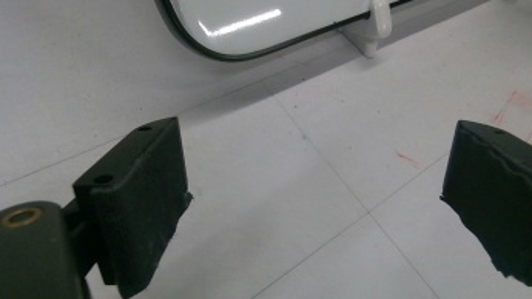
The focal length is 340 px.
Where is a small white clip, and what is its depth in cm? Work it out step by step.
Pixel: (367, 31)
Edges: (355, 45), (389, 11)
Span in the image = √((389 − 355)² + (45 − 11)²) = 48 px
True span ≈ 2.9 cm
Distance from the camera = focal length × true span ÷ span in the image = 340 × 2.9 ÷ 48 = 20.5 cm
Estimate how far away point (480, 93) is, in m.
0.221
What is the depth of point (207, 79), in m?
0.182
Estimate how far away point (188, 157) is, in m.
0.157
